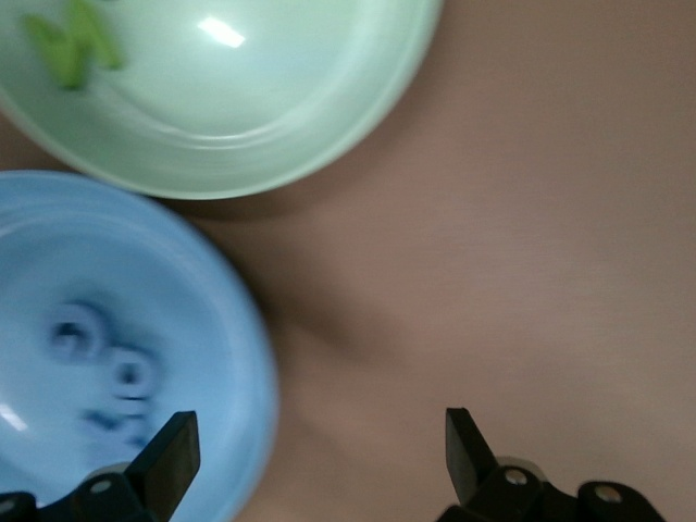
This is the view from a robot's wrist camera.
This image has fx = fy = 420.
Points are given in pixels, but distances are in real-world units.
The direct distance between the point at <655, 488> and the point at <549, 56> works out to 9.3 inches.
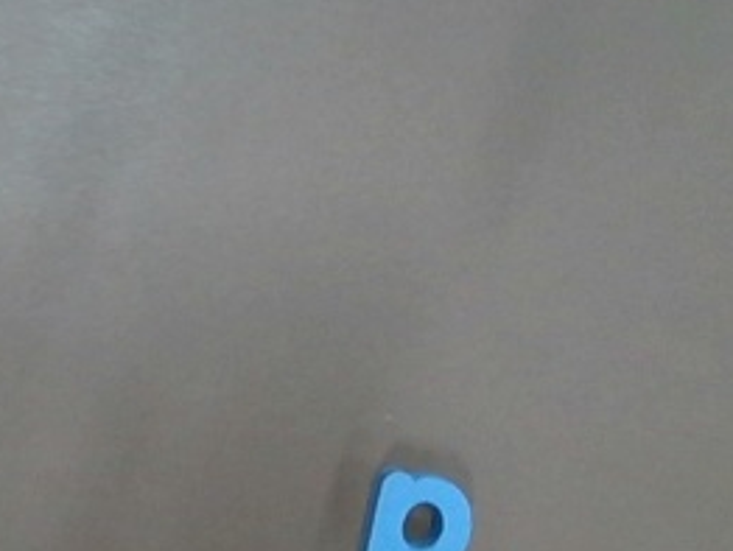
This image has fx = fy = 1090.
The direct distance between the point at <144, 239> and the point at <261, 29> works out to 2.1 inches.
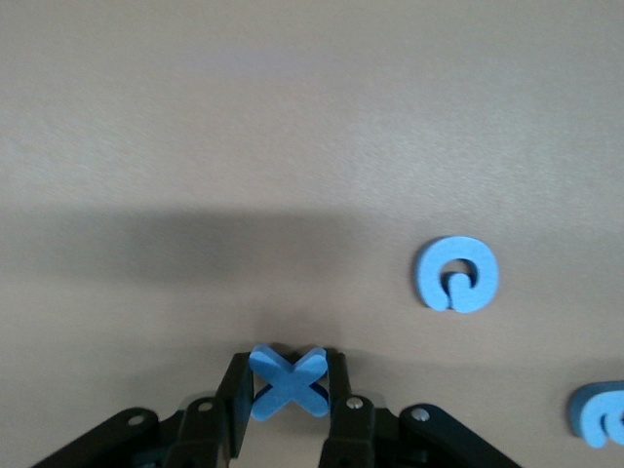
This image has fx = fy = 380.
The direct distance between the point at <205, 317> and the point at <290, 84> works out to 4.0 inches.
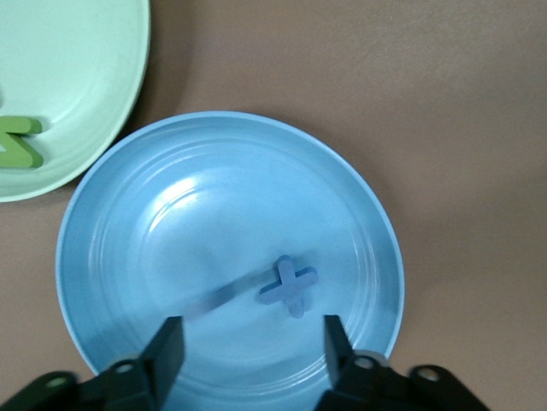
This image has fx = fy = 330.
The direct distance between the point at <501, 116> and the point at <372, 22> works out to 3.5 inches.
